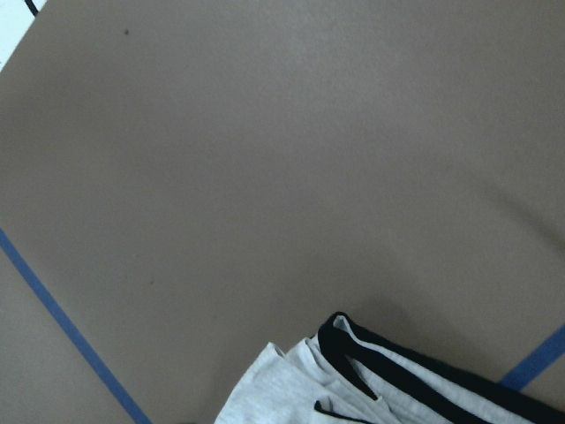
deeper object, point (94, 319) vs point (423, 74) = point (94, 319)
